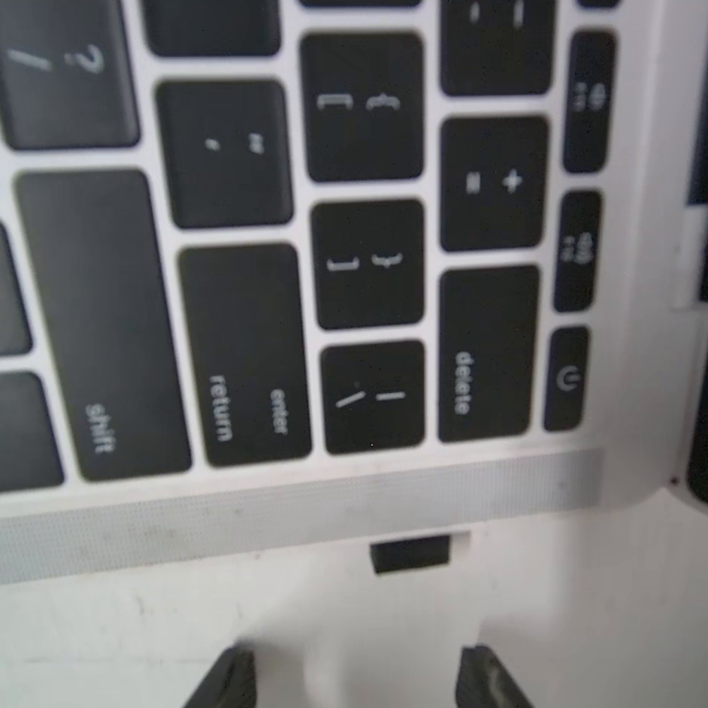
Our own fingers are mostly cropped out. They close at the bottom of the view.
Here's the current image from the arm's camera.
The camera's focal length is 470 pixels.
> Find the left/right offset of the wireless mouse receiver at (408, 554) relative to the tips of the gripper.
It's 0.01 metres right.
